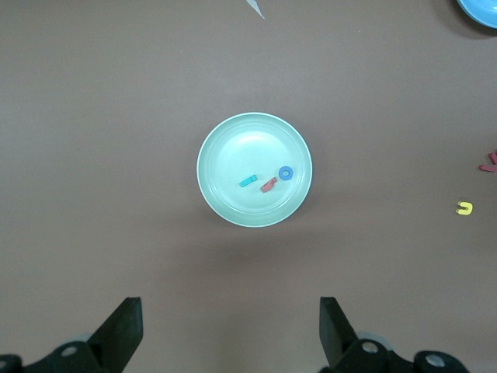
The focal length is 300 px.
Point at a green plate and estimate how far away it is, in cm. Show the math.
Location: (240, 148)
Edges: (196, 170), (312, 170)
Apparent size = 312 - 196 = 116 px
Actual size ~ 19.7 cm
Depth = focal length * actual size / apparent size = 300 * 19.7 / 116 = 50.9 cm
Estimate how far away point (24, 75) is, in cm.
51.2
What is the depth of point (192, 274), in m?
0.57
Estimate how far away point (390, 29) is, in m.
0.50
